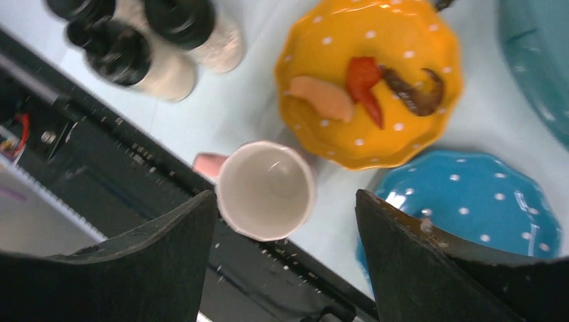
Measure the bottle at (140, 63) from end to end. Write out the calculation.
True span ≈ 13.8 cm
Endpoints: (67, 27), (192, 89)
Span in the image = sqrt((192 - 67)^2 + (89 - 27)^2) = 140 px
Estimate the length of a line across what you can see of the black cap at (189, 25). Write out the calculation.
True span ≈ 5.6 cm
Endpoints: (149, 25), (214, 25)
Span in the image = 214 - 149 = 65 px
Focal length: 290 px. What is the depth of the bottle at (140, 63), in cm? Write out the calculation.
Depth = focal length * true span / span in the image = 290 * 13.8 / 140 = 28.6 cm
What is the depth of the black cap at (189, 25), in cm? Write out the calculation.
Depth = focal length * true span / span in the image = 290 * 5.6 / 65 = 25.0 cm
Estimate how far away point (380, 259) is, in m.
0.110
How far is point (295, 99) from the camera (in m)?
0.330
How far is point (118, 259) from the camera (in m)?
0.063
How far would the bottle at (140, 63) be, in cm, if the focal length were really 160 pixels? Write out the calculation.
Depth = focal length * true span / span in the image = 160 * 13.8 / 140 = 15.8 cm
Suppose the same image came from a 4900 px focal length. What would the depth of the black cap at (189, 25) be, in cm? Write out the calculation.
Depth = focal length * true span / span in the image = 4900 * 5.6 / 65 = 422.2 cm
